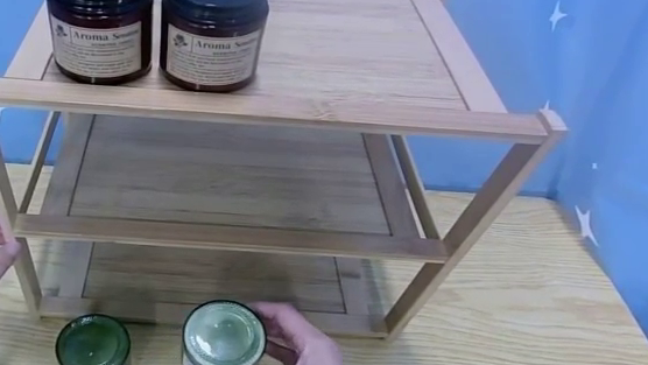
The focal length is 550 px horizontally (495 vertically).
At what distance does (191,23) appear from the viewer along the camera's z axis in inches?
11.58

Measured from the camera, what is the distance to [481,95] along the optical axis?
1.228 feet

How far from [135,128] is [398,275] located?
329 mm

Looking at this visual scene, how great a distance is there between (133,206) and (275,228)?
115mm

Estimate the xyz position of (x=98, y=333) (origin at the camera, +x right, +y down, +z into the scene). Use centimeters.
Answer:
(-18.1, 13.8, 42.2)

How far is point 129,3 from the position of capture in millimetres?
284

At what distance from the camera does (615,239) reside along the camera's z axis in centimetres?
68.1

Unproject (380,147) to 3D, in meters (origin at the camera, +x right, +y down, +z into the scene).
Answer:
(0.049, -0.036, 0.538)

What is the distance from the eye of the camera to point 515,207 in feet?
2.461

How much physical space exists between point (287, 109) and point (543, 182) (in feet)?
1.669

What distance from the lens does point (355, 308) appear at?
0.567m

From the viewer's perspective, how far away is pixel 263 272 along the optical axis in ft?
1.908

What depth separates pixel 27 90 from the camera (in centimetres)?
27.9

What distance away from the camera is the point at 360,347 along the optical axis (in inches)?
21.48

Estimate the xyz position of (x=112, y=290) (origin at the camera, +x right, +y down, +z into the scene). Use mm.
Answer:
(-201, 117, 506)
